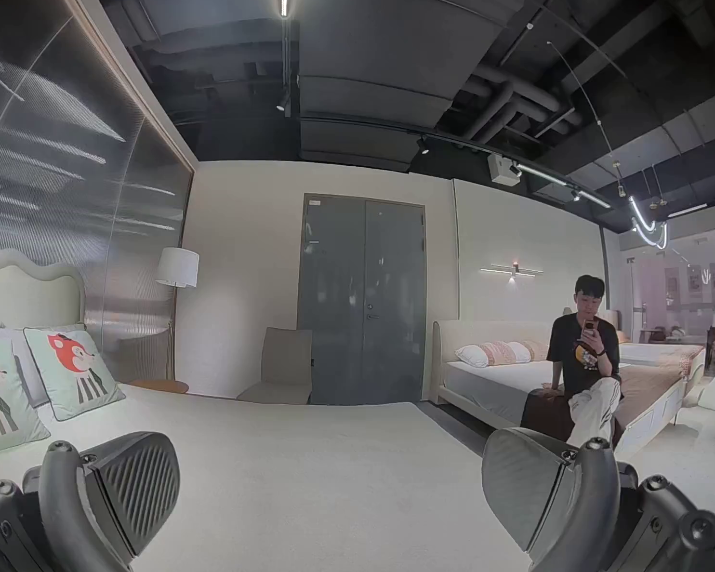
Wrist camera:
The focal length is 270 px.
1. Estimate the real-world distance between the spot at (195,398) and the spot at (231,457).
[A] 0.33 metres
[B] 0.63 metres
B
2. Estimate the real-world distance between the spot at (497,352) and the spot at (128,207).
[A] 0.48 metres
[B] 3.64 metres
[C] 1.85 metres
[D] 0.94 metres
B
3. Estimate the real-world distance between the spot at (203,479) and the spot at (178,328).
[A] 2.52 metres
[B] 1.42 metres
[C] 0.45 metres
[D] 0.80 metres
A
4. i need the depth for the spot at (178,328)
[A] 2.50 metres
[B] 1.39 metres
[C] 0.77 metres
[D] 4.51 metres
A
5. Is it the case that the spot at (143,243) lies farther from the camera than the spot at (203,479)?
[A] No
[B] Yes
B
